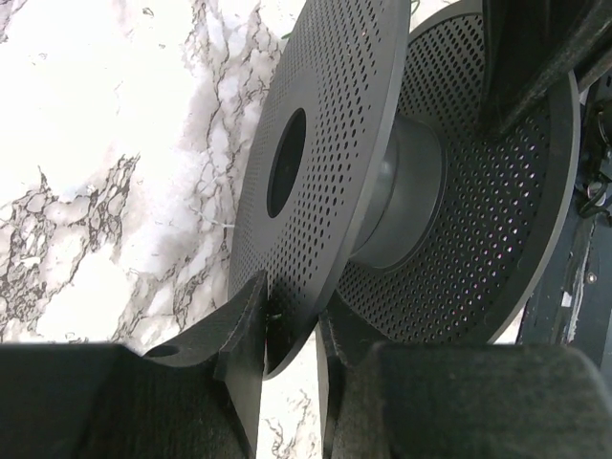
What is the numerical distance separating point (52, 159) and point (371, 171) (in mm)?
228

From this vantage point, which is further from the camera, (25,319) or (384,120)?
(25,319)

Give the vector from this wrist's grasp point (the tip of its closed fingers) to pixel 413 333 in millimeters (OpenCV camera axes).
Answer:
(52, 24, 14)

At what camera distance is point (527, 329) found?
0.376 meters

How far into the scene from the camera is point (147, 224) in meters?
0.251

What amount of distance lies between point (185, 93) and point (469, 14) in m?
0.193

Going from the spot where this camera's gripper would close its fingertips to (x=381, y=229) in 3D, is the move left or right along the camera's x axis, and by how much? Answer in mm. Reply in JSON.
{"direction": "right", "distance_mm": 39}

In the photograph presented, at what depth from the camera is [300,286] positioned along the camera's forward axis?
12.1 cm

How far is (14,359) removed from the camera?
0.033m

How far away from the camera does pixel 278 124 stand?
194 millimetres

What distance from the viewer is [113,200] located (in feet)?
0.803

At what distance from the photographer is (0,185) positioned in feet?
0.729

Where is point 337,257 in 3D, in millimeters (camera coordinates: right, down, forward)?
(7, 6, 101)

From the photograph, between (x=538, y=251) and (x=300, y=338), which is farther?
(x=538, y=251)

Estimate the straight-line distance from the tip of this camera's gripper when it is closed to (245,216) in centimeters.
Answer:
9.3

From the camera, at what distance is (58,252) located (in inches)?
9.08

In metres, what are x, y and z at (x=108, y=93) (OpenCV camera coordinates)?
(-0.135, -0.094, 0.249)

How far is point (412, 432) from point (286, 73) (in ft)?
0.657

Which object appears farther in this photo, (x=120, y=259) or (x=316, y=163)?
(x=120, y=259)

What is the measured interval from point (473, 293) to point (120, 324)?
0.213m

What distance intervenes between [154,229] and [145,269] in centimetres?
2.7

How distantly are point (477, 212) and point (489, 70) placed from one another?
0.174 ft

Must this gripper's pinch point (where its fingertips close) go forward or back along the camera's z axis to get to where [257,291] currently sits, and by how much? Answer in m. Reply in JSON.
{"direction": "back", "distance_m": 0.031}

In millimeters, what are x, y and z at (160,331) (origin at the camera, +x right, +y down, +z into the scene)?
(-99, 65, 249)

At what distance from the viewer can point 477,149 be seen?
0.147 m

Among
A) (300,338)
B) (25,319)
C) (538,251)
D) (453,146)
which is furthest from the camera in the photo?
(25,319)

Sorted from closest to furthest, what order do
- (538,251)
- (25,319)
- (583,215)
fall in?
(538,251)
(25,319)
(583,215)
